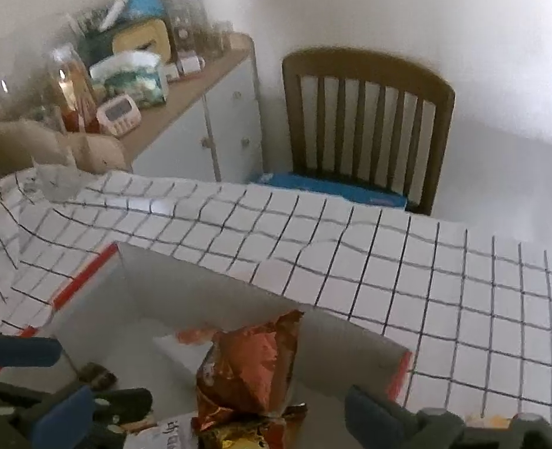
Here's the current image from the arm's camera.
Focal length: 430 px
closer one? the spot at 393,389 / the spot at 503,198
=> the spot at 393,389
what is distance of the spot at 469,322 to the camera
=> 0.411 meters
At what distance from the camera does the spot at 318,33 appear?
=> 1.028 meters
